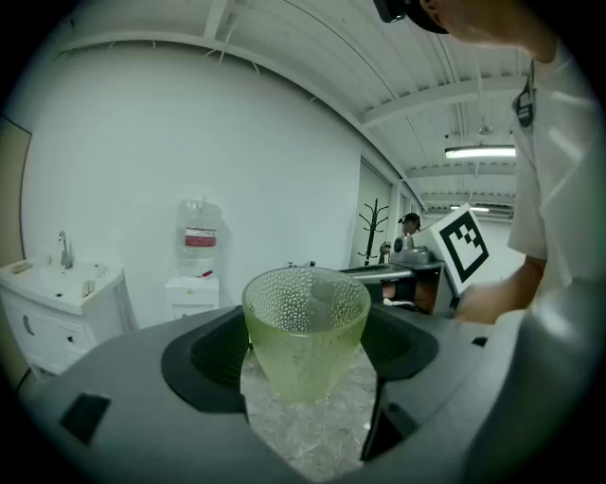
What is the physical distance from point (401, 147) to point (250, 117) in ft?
8.127

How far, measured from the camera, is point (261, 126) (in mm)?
993

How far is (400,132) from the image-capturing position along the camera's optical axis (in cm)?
161.4

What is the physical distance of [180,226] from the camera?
618 millimetres

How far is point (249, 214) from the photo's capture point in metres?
1.050

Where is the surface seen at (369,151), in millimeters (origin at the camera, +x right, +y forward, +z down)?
(1055, 1954, -1433)

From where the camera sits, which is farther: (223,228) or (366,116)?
(366,116)

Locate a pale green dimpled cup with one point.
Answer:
[305, 332]

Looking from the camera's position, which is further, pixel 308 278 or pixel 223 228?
pixel 223 228

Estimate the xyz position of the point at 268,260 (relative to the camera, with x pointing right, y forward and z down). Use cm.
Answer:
(-30.0, 118.2, 16.7)

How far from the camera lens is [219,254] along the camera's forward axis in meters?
0.945

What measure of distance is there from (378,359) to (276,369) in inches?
2.42

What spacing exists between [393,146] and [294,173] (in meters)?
2.090

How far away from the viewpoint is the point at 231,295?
101.8 centimetres

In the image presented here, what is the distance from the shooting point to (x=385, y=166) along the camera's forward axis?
7.605ft

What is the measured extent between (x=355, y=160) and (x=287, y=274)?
7.003ft

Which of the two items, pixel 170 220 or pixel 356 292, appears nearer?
pixel 356 292

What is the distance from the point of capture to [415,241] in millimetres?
141
